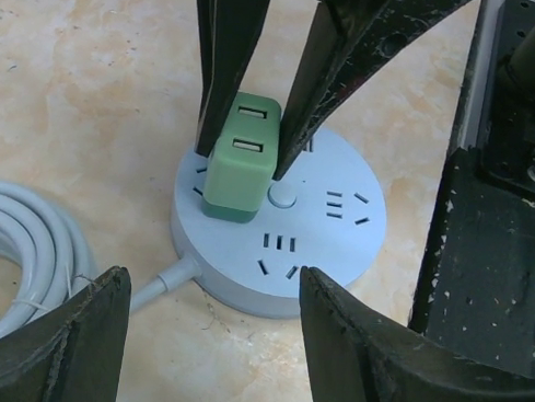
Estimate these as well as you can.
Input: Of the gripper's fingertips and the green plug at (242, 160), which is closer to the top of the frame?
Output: The green plug at (242, 160).
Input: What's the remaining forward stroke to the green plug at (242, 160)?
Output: Around 5.8 centimetres.
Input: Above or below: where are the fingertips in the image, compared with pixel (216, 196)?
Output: Below.
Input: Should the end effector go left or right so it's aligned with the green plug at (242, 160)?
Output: Right.
